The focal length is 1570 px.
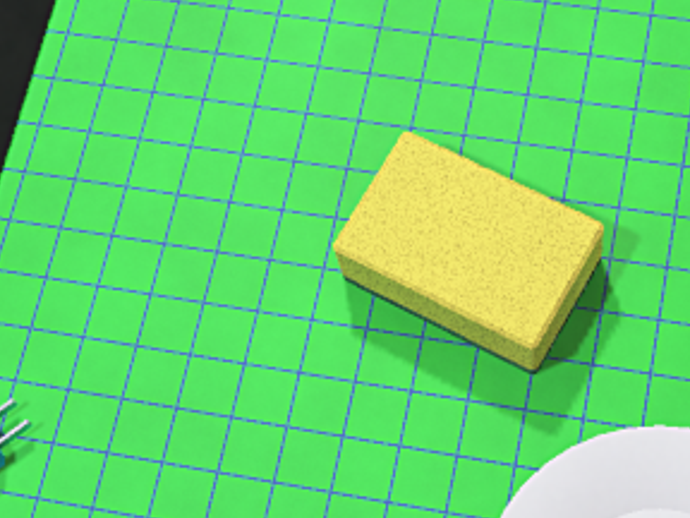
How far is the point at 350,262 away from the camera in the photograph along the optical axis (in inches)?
27.54

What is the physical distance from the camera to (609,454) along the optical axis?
0.669 metres

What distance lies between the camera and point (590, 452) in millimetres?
669

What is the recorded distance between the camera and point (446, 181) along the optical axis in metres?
0.702

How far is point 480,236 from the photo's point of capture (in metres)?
0.690
